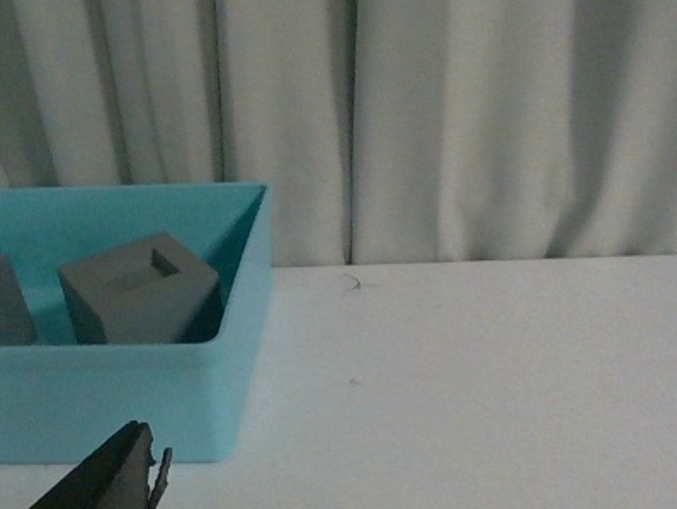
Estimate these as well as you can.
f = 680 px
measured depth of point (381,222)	0.644 m
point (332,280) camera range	0.647 m
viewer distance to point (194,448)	0.444 m
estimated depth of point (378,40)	0.541 m
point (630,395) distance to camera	0.499 m
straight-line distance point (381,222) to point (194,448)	0.289 m
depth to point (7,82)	0.592 m
